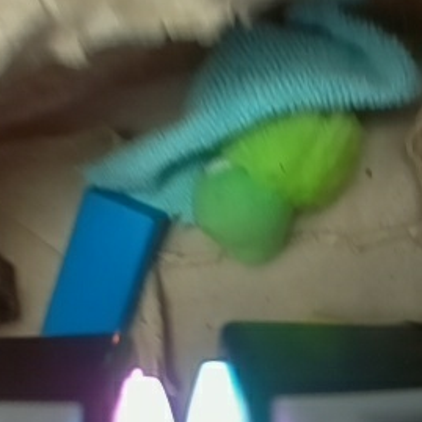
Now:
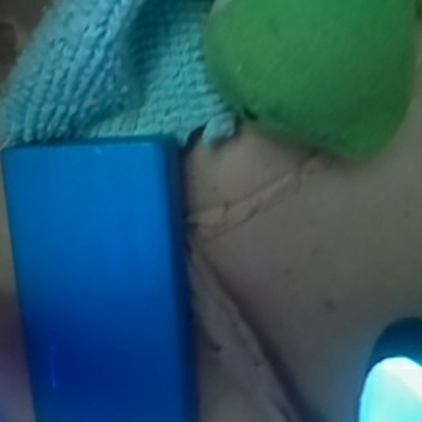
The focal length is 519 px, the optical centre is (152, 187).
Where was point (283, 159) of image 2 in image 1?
[218, 244]
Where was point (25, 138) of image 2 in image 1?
[98, 187]
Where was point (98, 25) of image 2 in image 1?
[145, 164]
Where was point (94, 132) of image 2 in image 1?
[129, 197]
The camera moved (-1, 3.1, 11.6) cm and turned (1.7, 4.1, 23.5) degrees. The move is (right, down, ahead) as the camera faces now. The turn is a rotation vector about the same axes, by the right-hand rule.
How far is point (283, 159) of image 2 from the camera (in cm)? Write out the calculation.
In image 1: (218, 244)
Lens distortion: small
With the camera's turn undone = (218, 244) rotated by (-1.7, -4.1, -23.5) degrees = (202, 235)
Shift in x = 202 − 283 = -81 px
Pixels from centre = 202 − 152 = 50 px
Depth = (focal length × move right − pixels from centre × move ahead) ÷ shift = (519 × (-1) − 50 × 11.6) ÷ (-81) = (-519 − 580) ÷ (-81) = -1099 ÷ (-81) = 13.6 cm
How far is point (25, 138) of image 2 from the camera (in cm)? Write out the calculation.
In image 1: (98, 187)
Lens distortion: small
With the camera's turn undone = (98, 187) rotated by (-1.7, -4.1, -23.5) degrees = (69, 231)
Shift in y = 231 − 138 = 93 px
Pixels from centre = 231 − 187 = 44 px
Depth = (focal length × move down − pixels from centre × move ahead) ÷ shift = (519 × 3.1 − 44 × 11.6) ÷ 93 = (1608.9 − 510.4) ÷ 93 = 1098.5 ÷ 93 = 11.8 cm
